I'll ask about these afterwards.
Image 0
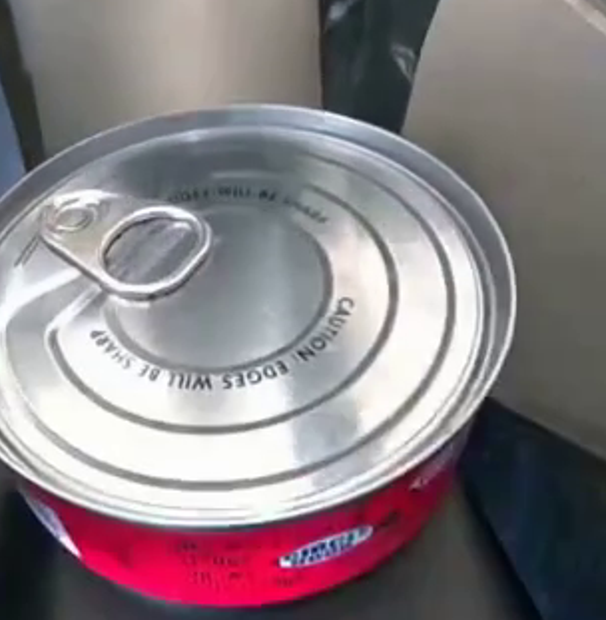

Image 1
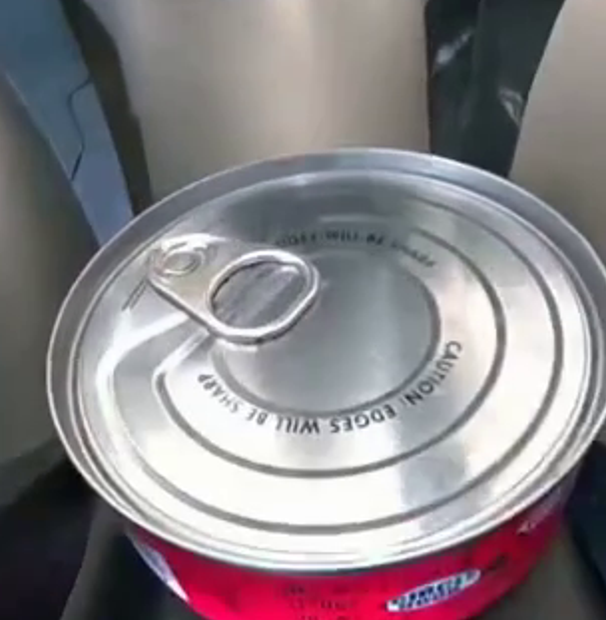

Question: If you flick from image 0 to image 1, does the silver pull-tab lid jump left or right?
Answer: right

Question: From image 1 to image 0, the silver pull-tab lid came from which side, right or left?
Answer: right

